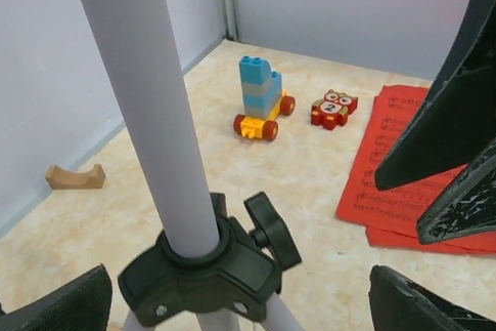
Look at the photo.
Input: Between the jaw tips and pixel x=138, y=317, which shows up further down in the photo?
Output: pixel x=138, y=317
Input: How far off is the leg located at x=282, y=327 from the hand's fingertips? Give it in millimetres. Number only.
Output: 40
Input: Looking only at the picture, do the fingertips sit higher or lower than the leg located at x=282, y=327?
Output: higher
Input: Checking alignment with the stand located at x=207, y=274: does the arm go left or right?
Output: left
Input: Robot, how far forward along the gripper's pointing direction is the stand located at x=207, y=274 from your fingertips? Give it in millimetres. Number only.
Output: 7
